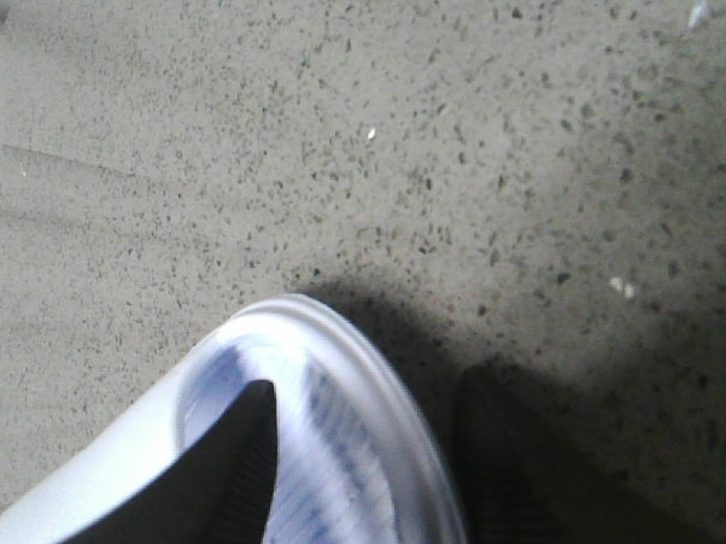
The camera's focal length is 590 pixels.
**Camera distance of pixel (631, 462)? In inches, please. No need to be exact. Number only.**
4

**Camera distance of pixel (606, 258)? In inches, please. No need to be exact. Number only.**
5

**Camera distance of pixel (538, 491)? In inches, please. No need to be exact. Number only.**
3

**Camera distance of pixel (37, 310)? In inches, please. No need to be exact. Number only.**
13

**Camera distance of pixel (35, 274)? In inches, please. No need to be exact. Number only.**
13

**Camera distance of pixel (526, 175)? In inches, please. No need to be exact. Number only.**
5

